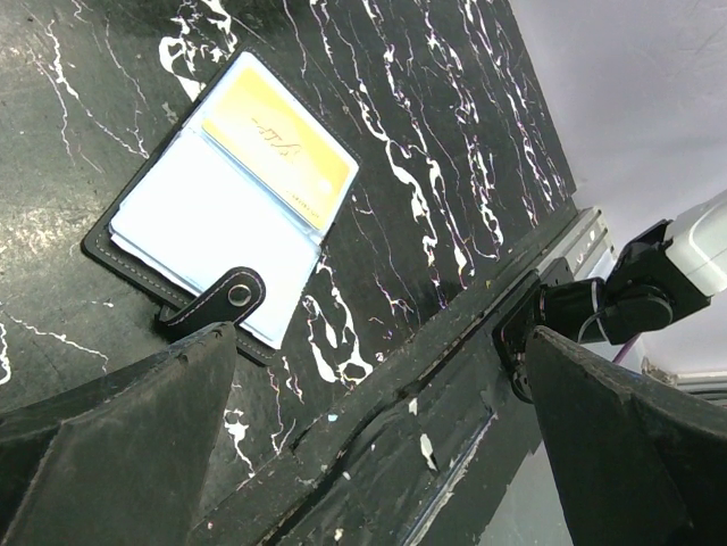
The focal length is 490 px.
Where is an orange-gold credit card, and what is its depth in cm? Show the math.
Pixel: (259, 124)
Edge pixels: (224, 89), (343, 194)
Span in pixels = √((343 - 224)² + (194 - 89)²) = 159 px
Actual span ≈ 8.9 cm
Distance = focal length · actual span / span in pixels = 490 · 8.9 / 159 = 27.4 cm
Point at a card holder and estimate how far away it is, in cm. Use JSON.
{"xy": [233, 296], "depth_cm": 20.9}
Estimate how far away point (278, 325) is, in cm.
25.4
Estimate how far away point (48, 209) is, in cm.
19.4
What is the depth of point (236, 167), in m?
0.25
